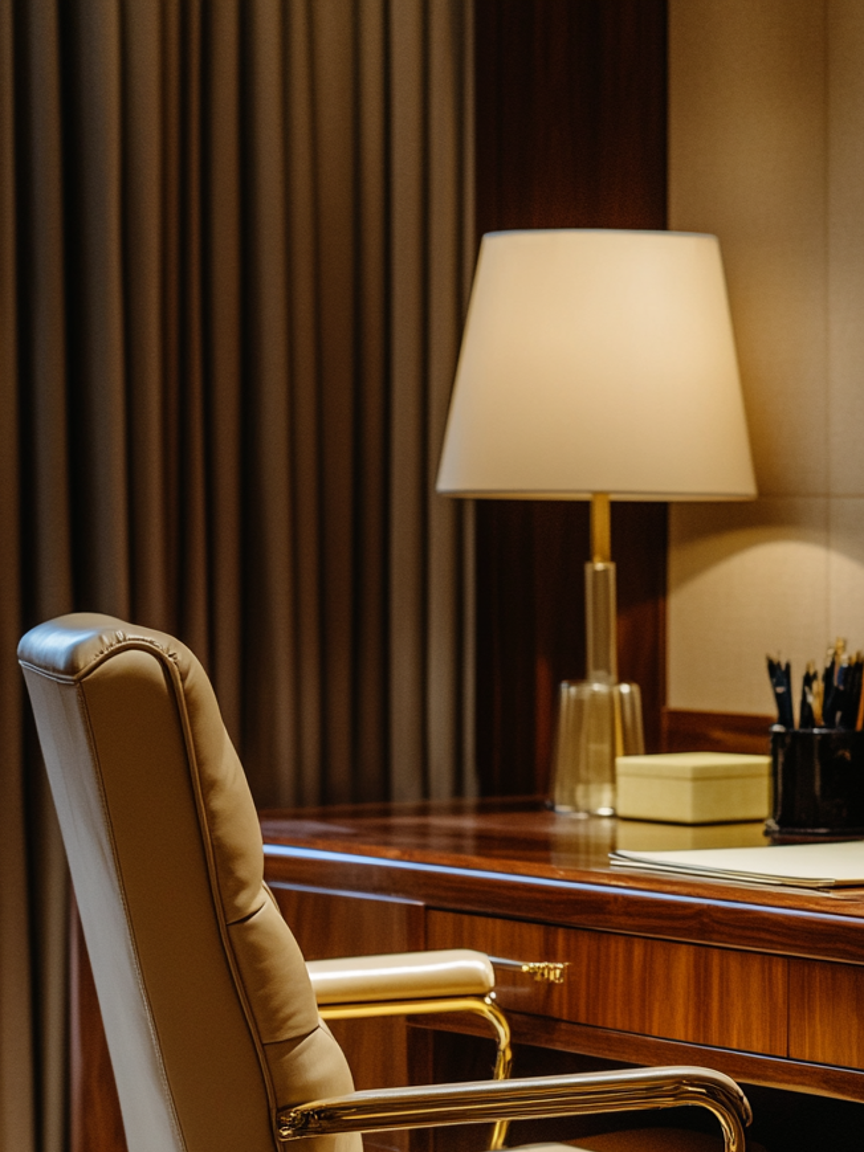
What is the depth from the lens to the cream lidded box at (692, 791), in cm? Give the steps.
Opposite edges: (616, 787), (770, 787)
Real size across the view ≈ 17.4 cm
Size in the image = 770 - 616 = 154 px
Focal length ≈ 3980 px
Distance from the camera = focal length * real size / size in the image = 3980 * 17.4 / 154 = 449.7 cm
